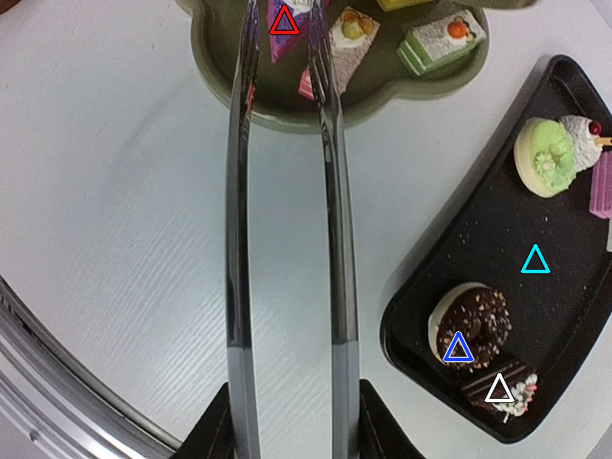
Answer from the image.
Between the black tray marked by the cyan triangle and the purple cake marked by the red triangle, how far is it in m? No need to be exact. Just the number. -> 0.29
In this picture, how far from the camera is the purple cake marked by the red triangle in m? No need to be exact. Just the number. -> 0.19
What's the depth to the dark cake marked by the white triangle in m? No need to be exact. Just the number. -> 0.22
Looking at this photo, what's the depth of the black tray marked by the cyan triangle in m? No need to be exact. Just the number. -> 0.25
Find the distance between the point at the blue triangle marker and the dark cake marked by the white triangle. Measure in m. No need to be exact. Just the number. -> 0.07
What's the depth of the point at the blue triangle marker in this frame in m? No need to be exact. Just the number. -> 0.21
